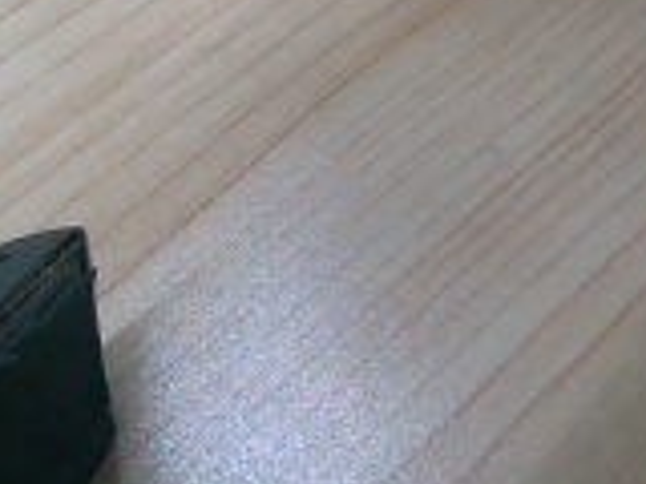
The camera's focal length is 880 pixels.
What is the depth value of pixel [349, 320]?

around 4.2 inches

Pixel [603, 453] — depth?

around 3.8 inches

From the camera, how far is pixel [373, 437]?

around 3.9 inches

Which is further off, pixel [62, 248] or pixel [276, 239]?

pixel [276, 239]

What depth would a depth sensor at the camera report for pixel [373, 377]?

around 4.1 inches

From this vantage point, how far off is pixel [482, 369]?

around 4.1 inches

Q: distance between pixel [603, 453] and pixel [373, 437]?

around 1.0 inches

